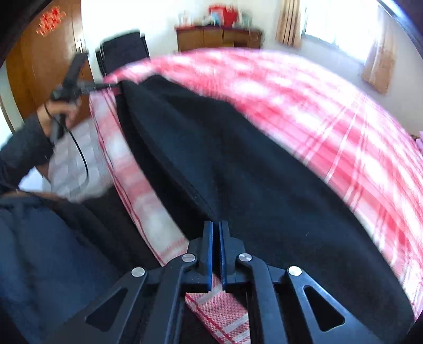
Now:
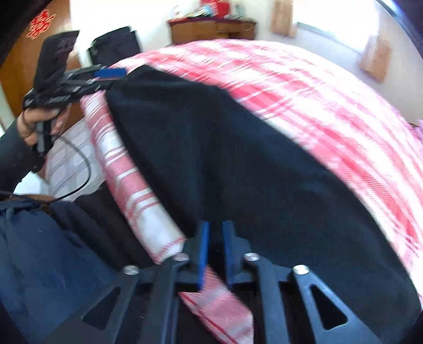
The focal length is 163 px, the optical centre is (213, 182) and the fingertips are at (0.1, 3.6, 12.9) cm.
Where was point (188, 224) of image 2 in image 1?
[191, 227]
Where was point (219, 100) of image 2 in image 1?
[225, 112]
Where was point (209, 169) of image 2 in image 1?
[214, 177]
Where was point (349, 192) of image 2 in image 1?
[343, 203]
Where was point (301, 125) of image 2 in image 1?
[301, 138]
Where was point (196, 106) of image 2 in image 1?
[204, 117]
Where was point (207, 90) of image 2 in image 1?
[215, 102]
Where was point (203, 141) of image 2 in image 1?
[209, 151]
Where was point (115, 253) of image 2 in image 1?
[120, 252]
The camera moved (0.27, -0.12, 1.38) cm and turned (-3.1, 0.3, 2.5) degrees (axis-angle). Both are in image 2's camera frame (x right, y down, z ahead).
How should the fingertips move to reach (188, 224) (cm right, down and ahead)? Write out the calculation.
Match in image 1: (191, 227)
Lens distortion: small
Without the rotation = (191, 227) rotated by (3.1, -0.3, -2.5) degrees = (192, 219)
Shift in y = 219 − 224 = -5 px, too small to triangulate
Depth ≈ 13.9 cm
Right of the camera = (x − centre x) × depth ÷ focal length = (188 − 213) × 13.9 ÷ 163 = -2.1 cm
Down from the camera = (y − centre y) × depth ÷ focal length = (224 − 182) × 13.9 ÷ 163 = 3.6 cm
Offset = (right, down, depth) − fingertips = (-2.1, 3.6, 13.9) − (0.1, 3.6, 12.9) = (-2.2, 0.0, 1.0) cm
Would the fingertips close on that exact spot? maybe
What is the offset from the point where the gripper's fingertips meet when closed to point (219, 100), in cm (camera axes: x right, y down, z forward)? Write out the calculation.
Match in image 1: (225, 112)
Lens distortion: small
Without the rotation = (225, 112) rotated by (3.1, -0.3, -2.5) degrees = (221, 101)
Shift in x = 221 − 219 = 2 px, too small to triangulate
Depth ≈ 20.2 cm
Right of the camera ≈ 0.9 cm
Down from the camera ≈ -11.1 cm
Offset = (right, down, depth) − fingertips = (0.9, -11.1, 20.2) − (0.1, 3.6, 12.9) = (0.8, -14.7, 7.3) cm
Would the fingertips close on that exact spot? no
